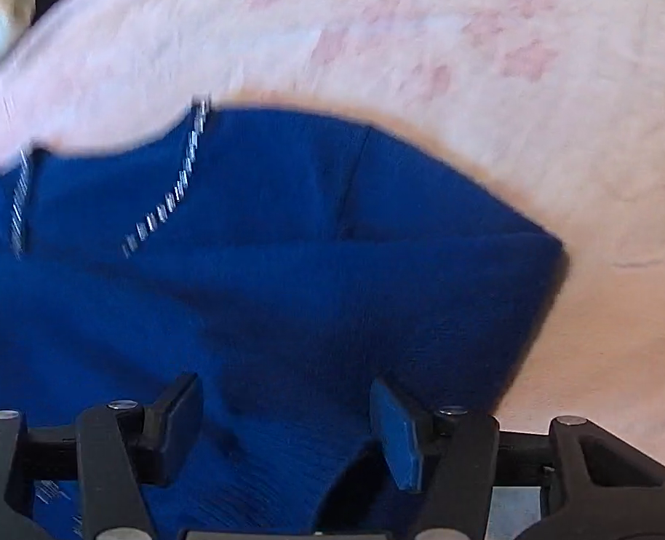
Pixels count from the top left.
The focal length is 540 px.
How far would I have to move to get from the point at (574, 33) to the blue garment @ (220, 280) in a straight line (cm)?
17.6
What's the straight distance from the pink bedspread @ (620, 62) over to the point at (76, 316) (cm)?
25.3
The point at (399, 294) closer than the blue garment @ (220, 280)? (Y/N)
Y
